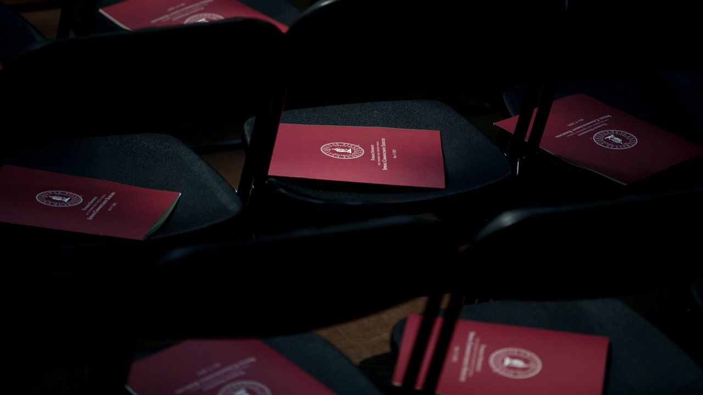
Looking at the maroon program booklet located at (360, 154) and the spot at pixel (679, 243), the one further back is the maroon program booklet located at (360, 154).
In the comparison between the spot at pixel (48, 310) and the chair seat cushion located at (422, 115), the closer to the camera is the spot at pixel (48, 310).
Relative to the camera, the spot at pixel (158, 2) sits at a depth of two hundred twenty-six centimetres.
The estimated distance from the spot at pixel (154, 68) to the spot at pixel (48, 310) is forty-four centimetres.
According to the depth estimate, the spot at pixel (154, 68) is one hundred sixty-six centimetres from the camera.
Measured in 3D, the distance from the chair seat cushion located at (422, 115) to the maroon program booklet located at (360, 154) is twenty-one centimetres.
